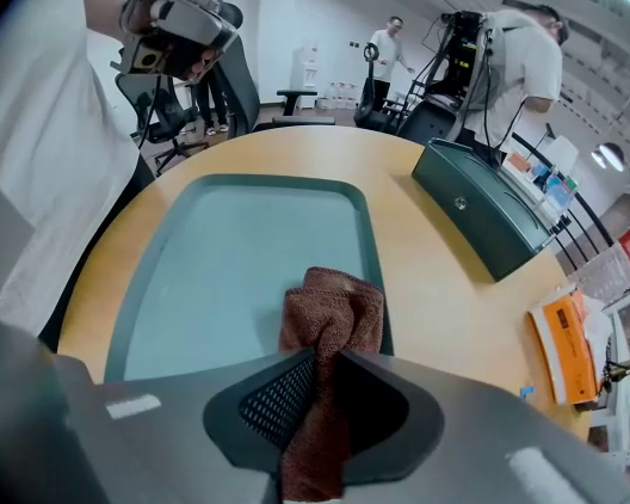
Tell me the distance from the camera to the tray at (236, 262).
about 18.1 cm
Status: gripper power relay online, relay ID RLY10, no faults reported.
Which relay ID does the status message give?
RLY10
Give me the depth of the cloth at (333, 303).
about 11.7 cm
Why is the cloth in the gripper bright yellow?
It isn't yellow; it's brown.
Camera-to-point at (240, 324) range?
about 14.6 cm
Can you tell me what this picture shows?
A gripper holds a brown cloth over a teal tray on a round wooden table, with people and office chairs in the background.
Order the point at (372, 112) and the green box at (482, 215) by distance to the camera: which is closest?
the green box at (482, 215)
